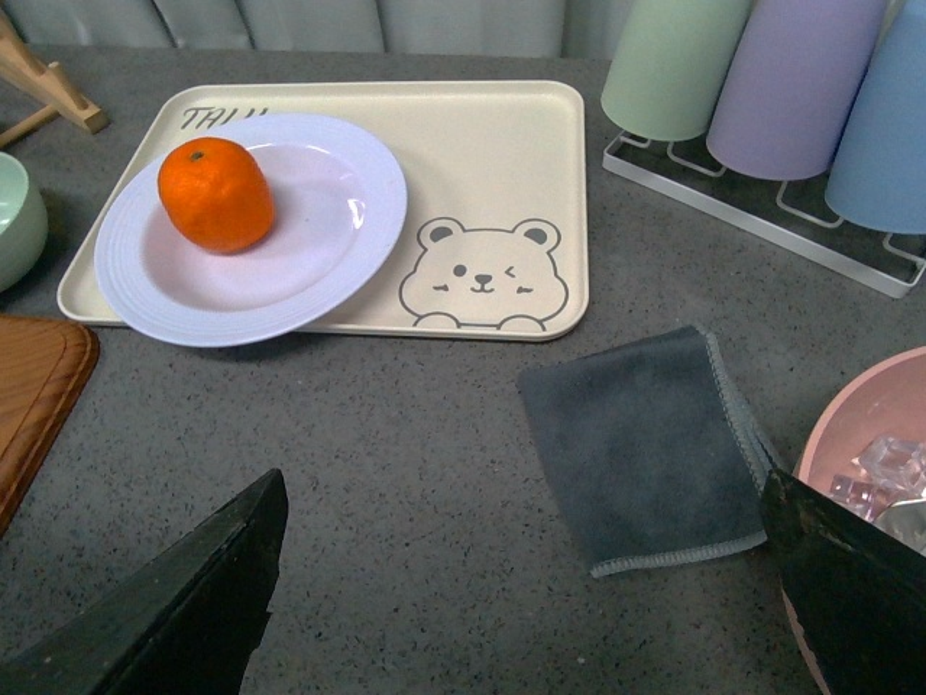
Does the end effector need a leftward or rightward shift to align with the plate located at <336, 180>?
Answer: left
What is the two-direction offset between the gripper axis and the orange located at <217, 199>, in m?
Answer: left by 0.171 metres, down by 0.030 metres
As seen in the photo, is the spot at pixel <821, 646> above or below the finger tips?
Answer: below
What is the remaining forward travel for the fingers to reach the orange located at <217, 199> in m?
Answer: approximately 0.300 metres
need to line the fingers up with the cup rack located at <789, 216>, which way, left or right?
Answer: right
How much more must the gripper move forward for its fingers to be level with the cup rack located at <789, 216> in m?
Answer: approximately 0.317 metres
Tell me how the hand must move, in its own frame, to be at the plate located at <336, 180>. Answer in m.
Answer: left by 0.108 metres, down by 0.036 metres, forward by 0.375 metres
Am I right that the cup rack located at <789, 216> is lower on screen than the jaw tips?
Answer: no
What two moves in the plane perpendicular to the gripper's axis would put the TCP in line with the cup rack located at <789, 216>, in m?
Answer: right by 0.217 metres, down by 0.046 metres
